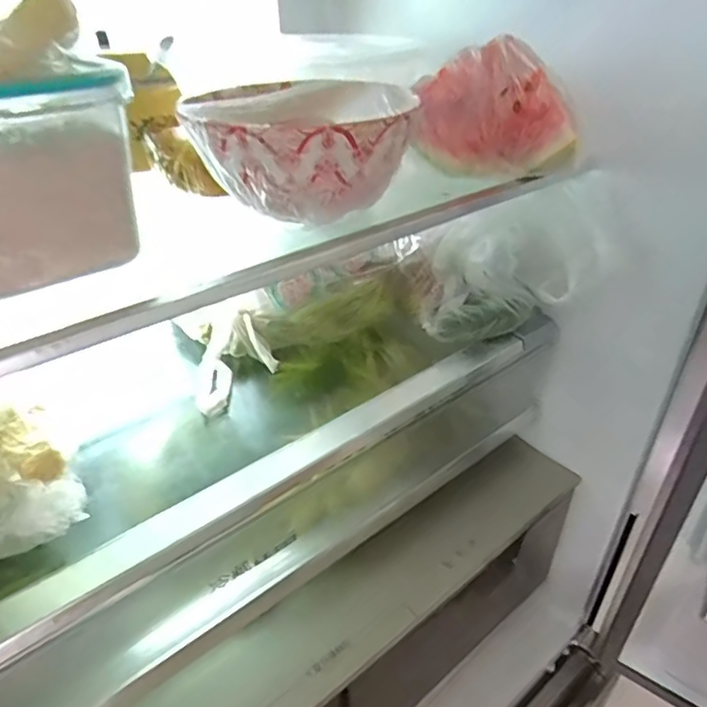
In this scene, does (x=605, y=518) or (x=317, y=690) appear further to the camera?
(x=605, y=518)

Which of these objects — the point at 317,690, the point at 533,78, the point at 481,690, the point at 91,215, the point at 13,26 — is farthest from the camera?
the point at 481,690

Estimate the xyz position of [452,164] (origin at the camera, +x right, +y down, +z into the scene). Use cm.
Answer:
(8.2, -15.7, 46.0)

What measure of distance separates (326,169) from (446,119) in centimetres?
15.3

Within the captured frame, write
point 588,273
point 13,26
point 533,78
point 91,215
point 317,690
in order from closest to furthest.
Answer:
point 13,26, point 91,215, point 533,78, point 588,273, point 317,690

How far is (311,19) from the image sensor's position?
706 mm

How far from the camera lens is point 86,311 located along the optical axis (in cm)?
42.8

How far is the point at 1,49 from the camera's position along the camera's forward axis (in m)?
0.252

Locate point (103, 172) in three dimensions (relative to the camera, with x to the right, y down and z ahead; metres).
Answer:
(-0.133, -0.096, 0.296)

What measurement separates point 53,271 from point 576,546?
70.3cm

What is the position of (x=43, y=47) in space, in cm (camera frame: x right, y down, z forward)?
(-15.0, -14.9, 26.9)

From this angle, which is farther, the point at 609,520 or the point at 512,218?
the point at 609,520

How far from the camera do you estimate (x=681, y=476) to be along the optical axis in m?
0.613

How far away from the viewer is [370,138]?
33.4 cm

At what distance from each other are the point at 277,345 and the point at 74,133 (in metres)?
0.309

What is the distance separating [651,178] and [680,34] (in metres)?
0.173

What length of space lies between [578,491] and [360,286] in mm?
389

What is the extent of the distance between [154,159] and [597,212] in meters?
0.399

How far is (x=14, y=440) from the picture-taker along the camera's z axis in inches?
15.26

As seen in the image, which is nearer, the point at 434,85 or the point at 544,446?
the point at 434,85

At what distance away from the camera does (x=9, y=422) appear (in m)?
0.397

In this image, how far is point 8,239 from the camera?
11.10 inches

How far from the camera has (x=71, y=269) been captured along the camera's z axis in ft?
1.010
